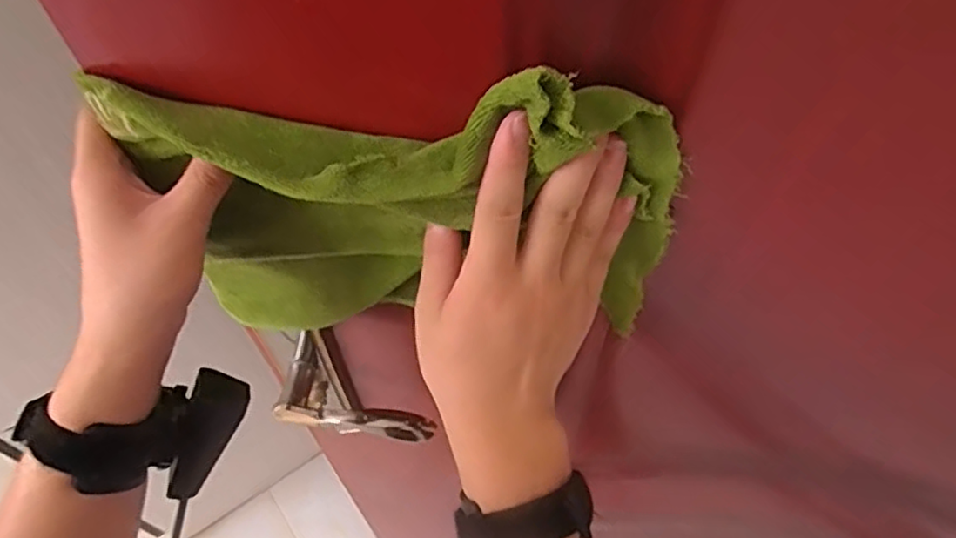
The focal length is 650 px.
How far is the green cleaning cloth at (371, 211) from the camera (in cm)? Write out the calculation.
Edge pixels: (103, 129), (680, 140)
Actual span ≈ 29.7 cm
Apparent span = √((680 - 103)² + (140 - 129)²) = 577 px
Depth = focal length × actual span / apparent span = 650 × 29.7 / 577 = 33.5 cm
